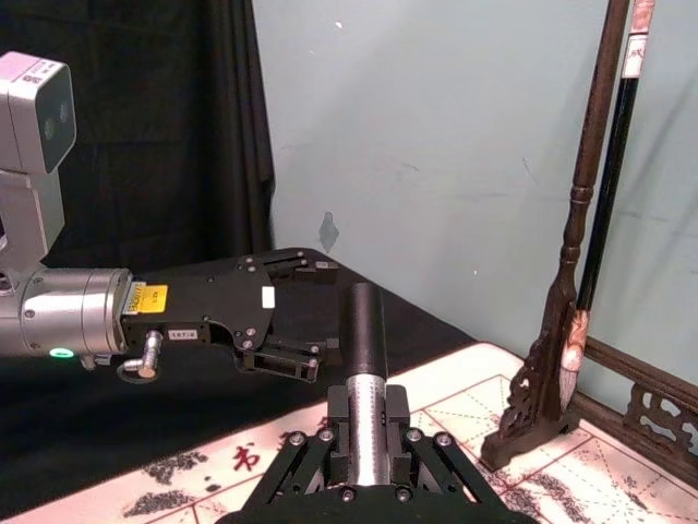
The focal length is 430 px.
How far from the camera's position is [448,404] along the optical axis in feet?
1.265

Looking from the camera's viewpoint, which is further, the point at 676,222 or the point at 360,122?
the point at 360,122

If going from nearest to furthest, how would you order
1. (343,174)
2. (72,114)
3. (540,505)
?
(72,114) → (540,505) → (343,174)

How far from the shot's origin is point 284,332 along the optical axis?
510 millimetres

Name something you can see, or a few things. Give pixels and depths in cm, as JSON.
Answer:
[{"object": "marker", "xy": [364, 328], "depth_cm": 17.1}]

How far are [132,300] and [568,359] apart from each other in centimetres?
28.5

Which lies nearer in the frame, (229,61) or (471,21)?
(471,21)

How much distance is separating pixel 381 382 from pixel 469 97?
38.0 centimetres

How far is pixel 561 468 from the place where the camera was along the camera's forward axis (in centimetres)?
31.5

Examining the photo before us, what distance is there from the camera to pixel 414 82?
506 millimetres

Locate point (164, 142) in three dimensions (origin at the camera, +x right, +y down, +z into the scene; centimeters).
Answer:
(-33.7, -22.2, 79.2)

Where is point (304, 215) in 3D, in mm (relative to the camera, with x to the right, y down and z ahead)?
(-76, -86, 790)

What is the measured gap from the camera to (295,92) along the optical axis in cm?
73.1

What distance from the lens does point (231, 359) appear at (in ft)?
1.496

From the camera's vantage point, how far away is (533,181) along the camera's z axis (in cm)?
40.5

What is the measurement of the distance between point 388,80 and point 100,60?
500mm

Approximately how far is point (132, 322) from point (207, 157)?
0.639m

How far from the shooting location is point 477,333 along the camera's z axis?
0.496 m
